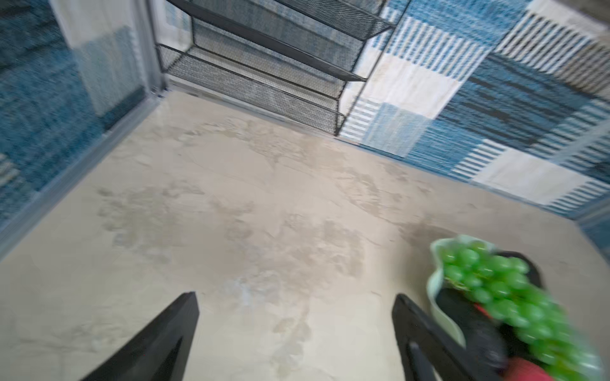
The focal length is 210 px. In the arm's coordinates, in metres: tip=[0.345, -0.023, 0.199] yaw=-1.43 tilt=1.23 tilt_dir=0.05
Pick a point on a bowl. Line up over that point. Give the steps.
Bowl: pixel (432, 295)
Spot straight below the gripper: (247, 361)
Error right in the image ≈ 0.228 m
Error up in the image ≈ 0.063 m
Image right, in the arm's axes = (cos(yaw), sin(yaw)) = (cos(-1.43), sin(-1.43)) = (0.140, -0.990)
Image up, in the arm's axes = (-sin(yaw), cos(yaw)) = (0.990, 0.140)
Move = error right × image right + error up × image up = 0.228 × (0.140, -0.990) + 0.063 × (0.990, 0.140) = (0.094, -0.217) m
Goal = tip + move = (0.345, -0.023) + (0.094, -0.217) = (0.439, -0.240) m
Distance to move = √(0.094² + (-0.217)²) = 0.236 m
Lined up to begin with (within 0.02 m)? 0.236 ≥ 0.02, so no
